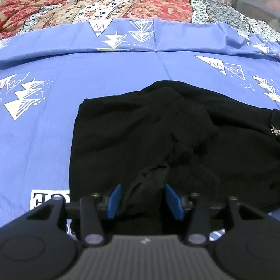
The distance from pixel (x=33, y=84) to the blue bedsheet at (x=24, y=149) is 190 mm.
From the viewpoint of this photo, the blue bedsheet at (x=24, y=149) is 222 mm away.
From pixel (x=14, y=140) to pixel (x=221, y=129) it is 323 mm.
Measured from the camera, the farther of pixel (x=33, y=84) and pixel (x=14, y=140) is pixel (x=33, y=84).
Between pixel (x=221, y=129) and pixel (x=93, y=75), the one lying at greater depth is pixel (x=93, y=75).
